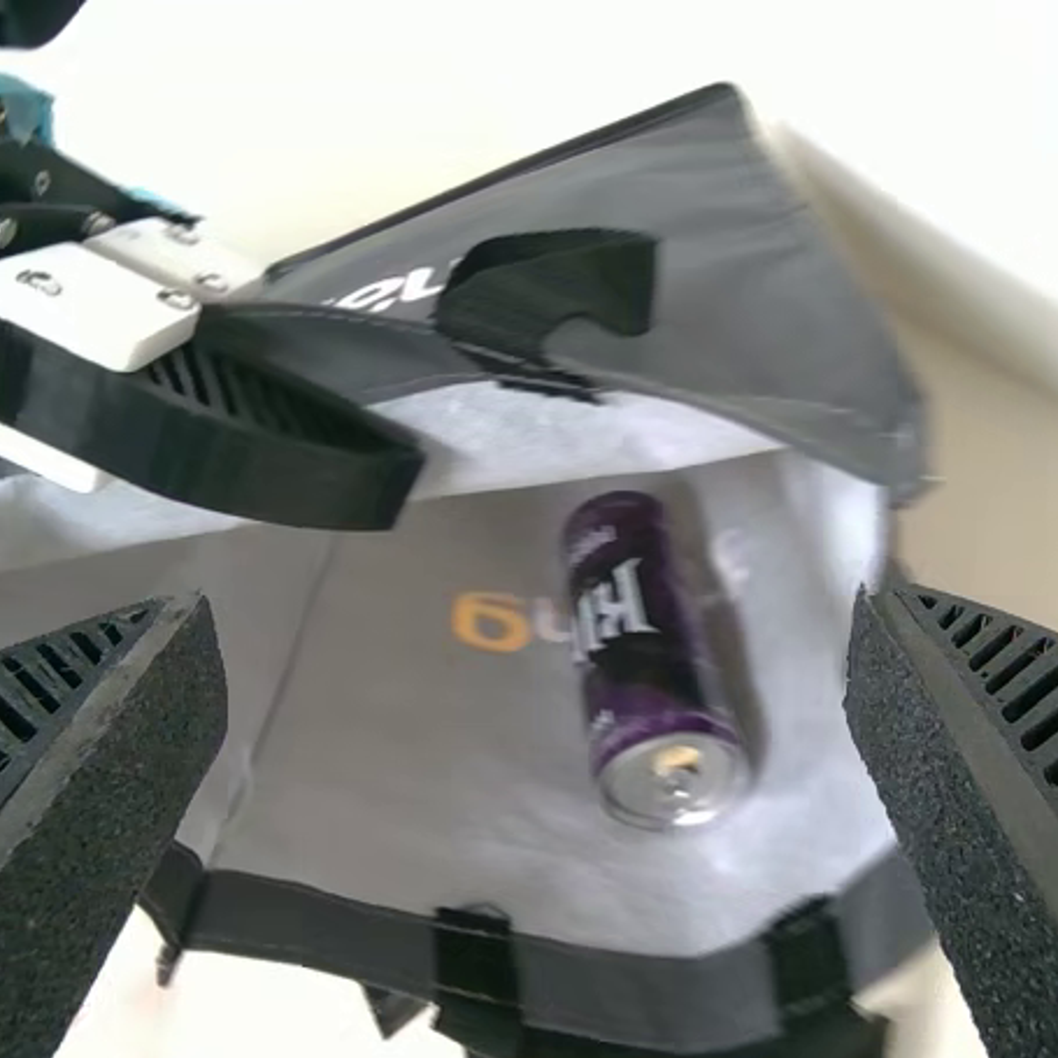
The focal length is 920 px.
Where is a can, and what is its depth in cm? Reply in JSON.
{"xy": [670, 766], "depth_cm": 32.9}
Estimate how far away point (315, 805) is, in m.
0.341
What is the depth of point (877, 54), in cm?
40.5
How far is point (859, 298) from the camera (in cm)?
25.9
